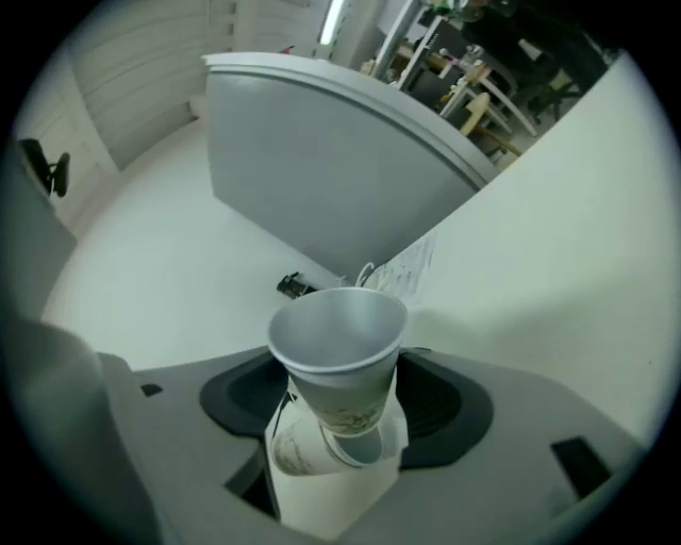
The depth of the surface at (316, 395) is 6.3 cm.
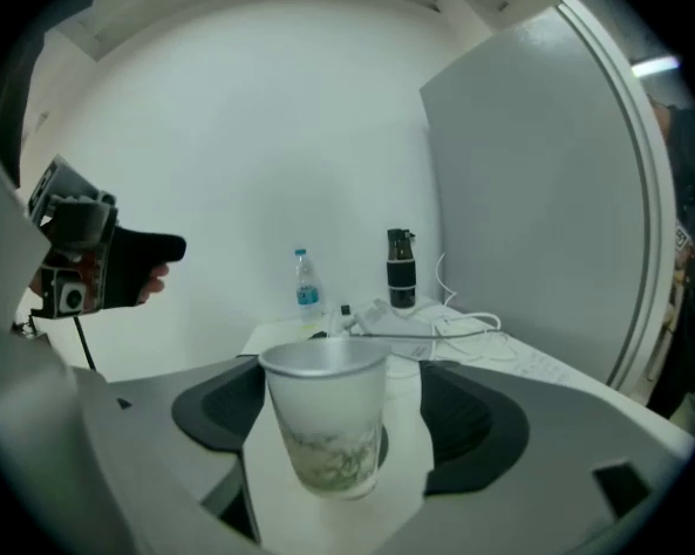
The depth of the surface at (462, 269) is 45.6 cm.
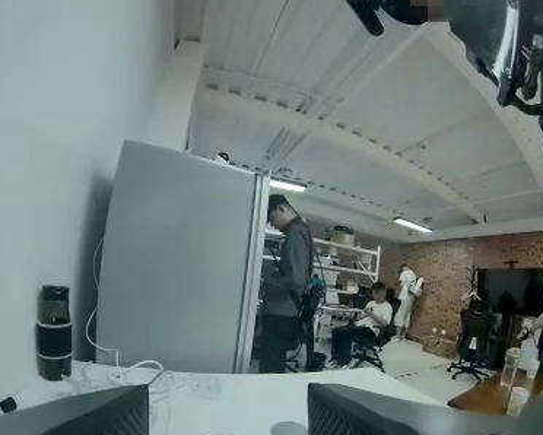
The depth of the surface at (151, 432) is 25.1 cm.
